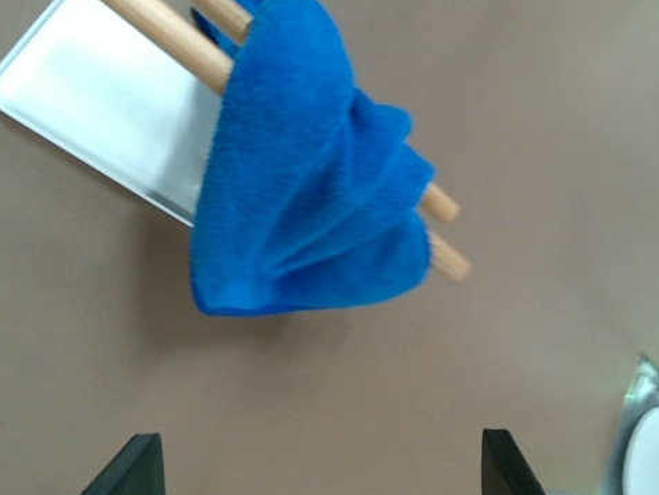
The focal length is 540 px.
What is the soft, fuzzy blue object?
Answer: A towel or cloth.
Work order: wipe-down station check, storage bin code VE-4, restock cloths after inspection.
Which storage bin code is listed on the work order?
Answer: VE-4
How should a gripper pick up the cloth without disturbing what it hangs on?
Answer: Pinch a loose fold and lift gently.
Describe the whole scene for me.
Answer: A blue cloth is draped over two light wooden rods, above a plain brown surface. A flat, pale silvery piece sits beside it at the upper left, and part of a clear, shiny item with something white shows at the lower right. Two dark gripper fingers poke in from the bottom edge.
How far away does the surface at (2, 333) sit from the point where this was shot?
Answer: 29.2 cm
